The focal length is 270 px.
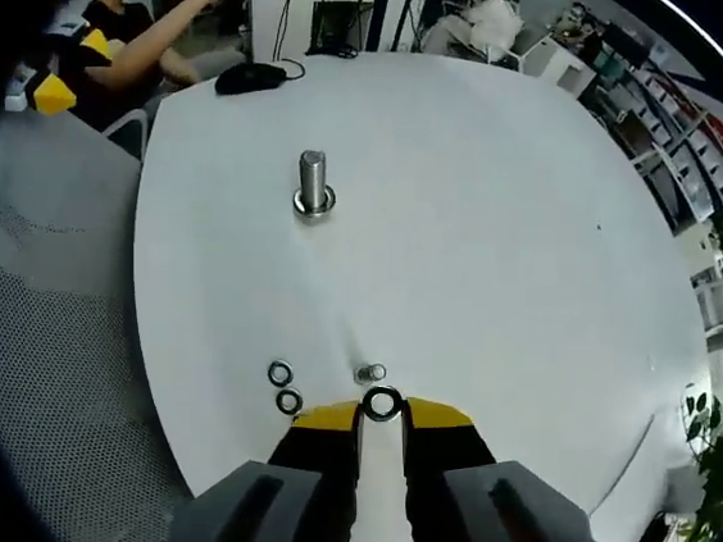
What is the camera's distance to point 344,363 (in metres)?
0.193

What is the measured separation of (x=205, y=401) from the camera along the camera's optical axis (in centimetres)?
16.6

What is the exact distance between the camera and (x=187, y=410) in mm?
160

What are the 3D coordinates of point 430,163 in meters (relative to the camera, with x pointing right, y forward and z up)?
(0.077, 0.284, 0.123)

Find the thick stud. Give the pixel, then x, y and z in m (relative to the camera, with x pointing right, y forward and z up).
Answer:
(312,182), at (-0.037, 0.194, 0.067)

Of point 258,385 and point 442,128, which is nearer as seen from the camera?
point 258,385

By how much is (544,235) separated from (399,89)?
0.300 m

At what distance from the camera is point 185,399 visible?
0.537ft

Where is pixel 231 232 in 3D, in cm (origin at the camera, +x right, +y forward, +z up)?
(-11.8, 22.3, 3.6)

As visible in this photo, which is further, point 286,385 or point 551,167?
point 551,167

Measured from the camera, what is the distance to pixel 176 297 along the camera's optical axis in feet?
0.636

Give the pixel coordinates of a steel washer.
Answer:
(382, 404)

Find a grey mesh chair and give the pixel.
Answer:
(46, 296)

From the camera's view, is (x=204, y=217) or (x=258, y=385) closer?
(x=258, y=385)

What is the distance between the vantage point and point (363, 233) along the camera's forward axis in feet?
0.777

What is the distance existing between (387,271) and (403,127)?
0.202 meters

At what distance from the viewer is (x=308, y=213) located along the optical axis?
8.72 inches

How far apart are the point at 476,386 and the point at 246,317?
19.4cm

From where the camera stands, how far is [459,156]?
29.8cm

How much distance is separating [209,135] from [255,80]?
0.117 meters
